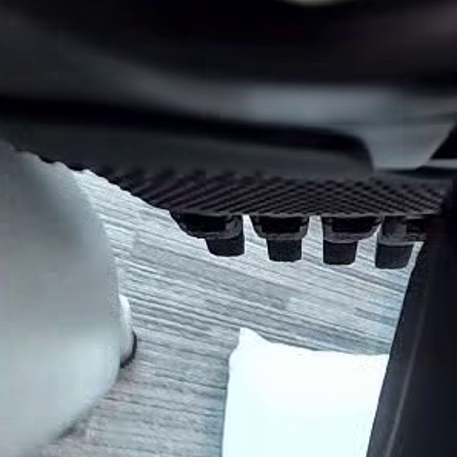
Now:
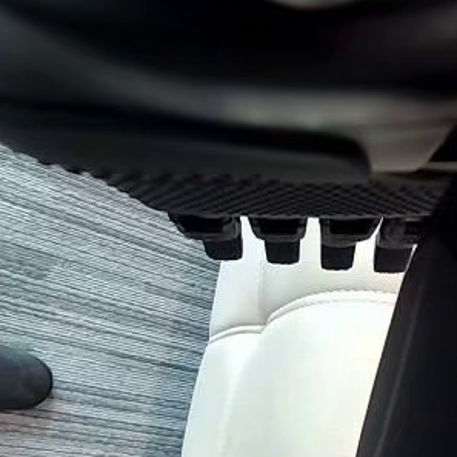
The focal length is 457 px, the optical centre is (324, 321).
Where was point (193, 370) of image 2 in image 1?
hidden
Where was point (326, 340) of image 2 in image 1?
out of view
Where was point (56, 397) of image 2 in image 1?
hidden
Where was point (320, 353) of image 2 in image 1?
out of view
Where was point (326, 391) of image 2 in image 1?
out of view
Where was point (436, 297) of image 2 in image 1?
on the gripper
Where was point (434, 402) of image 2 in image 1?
on the gripper
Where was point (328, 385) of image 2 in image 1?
out of view
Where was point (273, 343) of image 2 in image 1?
out of view
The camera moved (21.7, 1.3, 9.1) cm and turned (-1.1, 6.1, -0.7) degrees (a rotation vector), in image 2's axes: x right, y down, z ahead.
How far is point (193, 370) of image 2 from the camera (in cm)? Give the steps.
In image 1: hidden, so can't triangulate
Estimated depth ≈ 60.5 cm
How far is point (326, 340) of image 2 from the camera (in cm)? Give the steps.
In image 1: out of view, so can't triangulate
Estimated depth ≈ 30.4 cm
